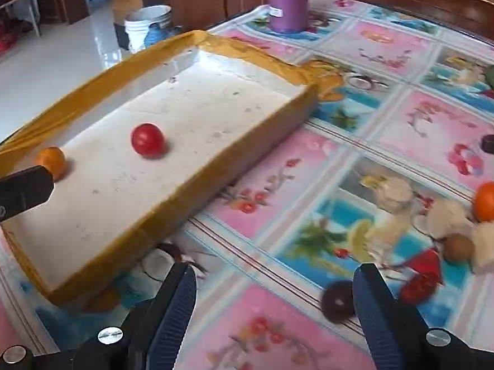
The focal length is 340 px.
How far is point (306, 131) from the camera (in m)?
0.32
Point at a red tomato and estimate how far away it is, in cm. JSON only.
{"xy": [147, 139], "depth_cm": 28.3}
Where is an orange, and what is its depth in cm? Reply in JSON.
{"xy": [491, 204], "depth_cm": 22.2}
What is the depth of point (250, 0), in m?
1.42
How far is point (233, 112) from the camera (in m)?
0.34
